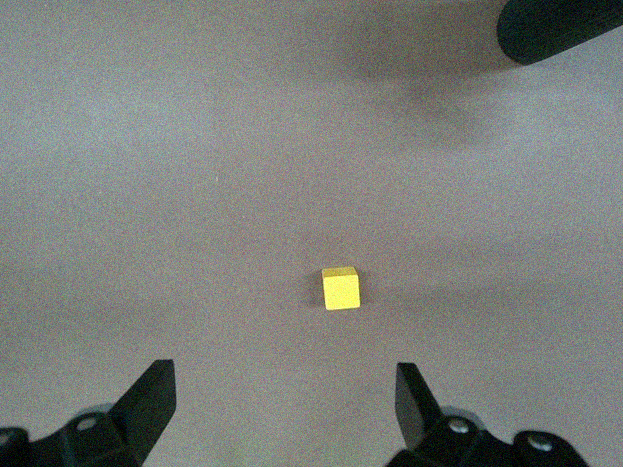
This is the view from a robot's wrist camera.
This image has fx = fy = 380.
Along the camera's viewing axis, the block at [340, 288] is fifty-four centimetres out.
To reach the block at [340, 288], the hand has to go right.
